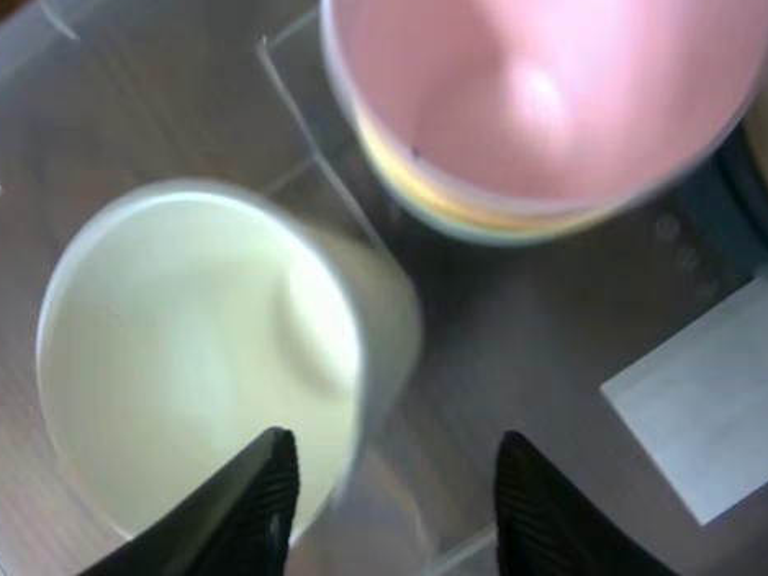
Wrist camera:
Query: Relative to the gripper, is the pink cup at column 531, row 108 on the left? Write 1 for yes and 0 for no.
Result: 0
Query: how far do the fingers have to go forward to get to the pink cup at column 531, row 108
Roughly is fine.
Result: 14 cm
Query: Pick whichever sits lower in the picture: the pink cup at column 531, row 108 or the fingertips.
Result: the fingertips
